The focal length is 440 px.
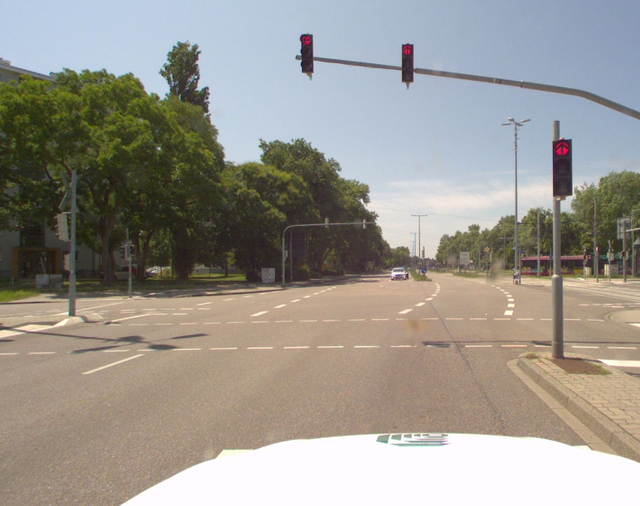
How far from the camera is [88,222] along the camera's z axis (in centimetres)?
4117

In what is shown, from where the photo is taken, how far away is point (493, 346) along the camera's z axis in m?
7.72

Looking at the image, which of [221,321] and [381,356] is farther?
[221,321]

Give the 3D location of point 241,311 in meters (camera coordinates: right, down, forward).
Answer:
(-2.66, 2.12, 16.65)

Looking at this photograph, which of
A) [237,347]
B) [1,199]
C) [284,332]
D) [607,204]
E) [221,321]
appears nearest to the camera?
[237,347]

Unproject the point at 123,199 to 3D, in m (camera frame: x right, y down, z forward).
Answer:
(-15.04, -4.12, 39.00)

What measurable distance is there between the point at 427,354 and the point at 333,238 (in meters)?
63.4

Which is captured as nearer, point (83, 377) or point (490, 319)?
point (83, 377)

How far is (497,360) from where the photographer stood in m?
6.53

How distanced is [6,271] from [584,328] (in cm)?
5992

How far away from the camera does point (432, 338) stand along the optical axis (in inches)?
350

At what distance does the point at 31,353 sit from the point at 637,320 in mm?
14701

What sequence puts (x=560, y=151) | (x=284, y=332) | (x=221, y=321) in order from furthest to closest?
(x=221, y=321) → (x=284, y=332) → (x=560, y=151)

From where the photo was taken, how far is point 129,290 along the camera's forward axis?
35.3 m

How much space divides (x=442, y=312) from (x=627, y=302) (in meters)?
10.7

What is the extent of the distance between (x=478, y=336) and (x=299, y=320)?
227 inches

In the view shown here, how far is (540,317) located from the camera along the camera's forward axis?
475 inches

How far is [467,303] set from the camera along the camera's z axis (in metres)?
17.3

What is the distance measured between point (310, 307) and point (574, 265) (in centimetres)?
6006

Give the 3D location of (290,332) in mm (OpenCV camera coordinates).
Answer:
(-592, 1855, 10669)

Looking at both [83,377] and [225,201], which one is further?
[225,201]

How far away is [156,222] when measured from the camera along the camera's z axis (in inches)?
1645

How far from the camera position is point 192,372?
691cm
